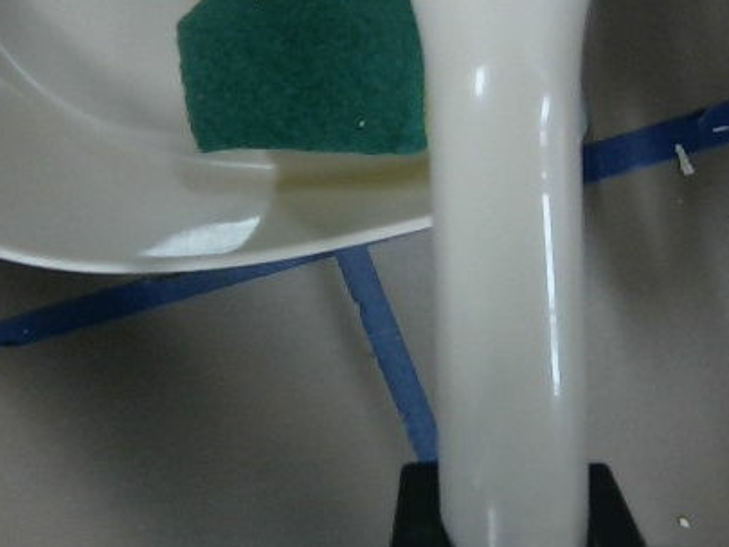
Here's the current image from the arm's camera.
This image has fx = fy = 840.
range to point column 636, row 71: 7.6 inches
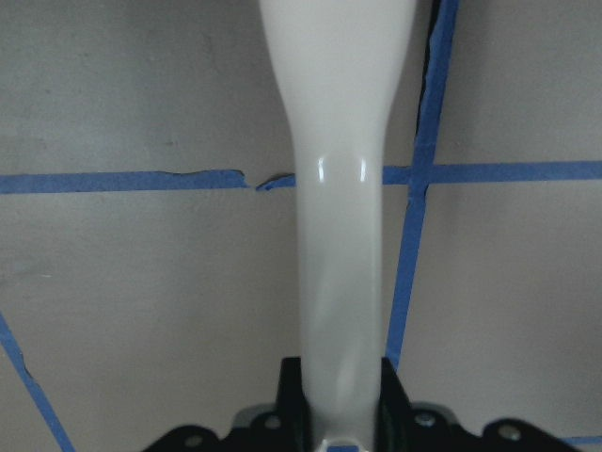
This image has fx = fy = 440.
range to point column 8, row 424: 12.5 inches
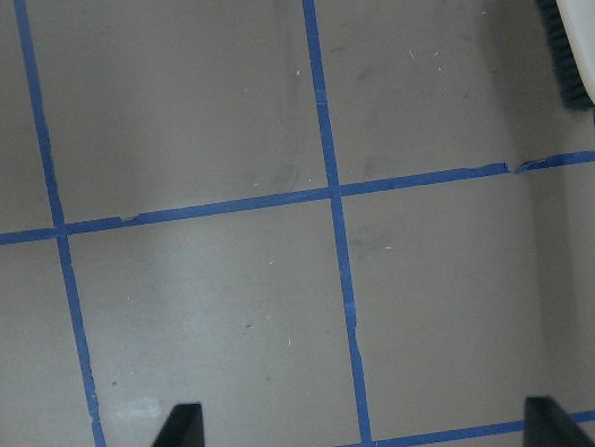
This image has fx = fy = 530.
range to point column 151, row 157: 18.4 inches
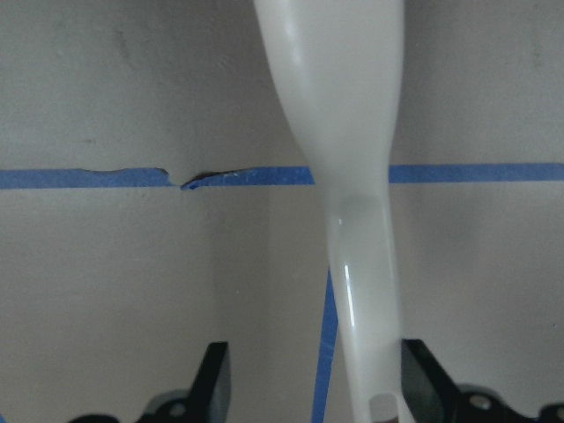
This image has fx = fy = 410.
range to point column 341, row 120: 4.6 inches
